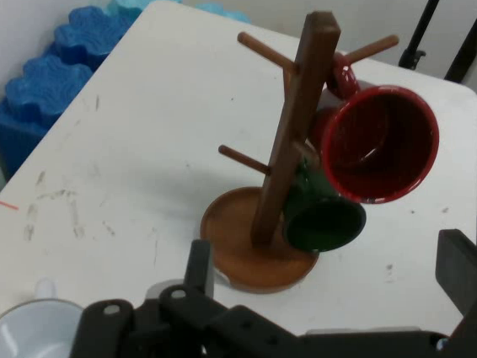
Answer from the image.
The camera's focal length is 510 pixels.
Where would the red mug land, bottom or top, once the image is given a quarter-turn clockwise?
bottom

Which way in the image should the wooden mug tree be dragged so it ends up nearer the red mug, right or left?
right

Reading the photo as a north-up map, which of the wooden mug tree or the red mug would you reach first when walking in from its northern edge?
the red mug

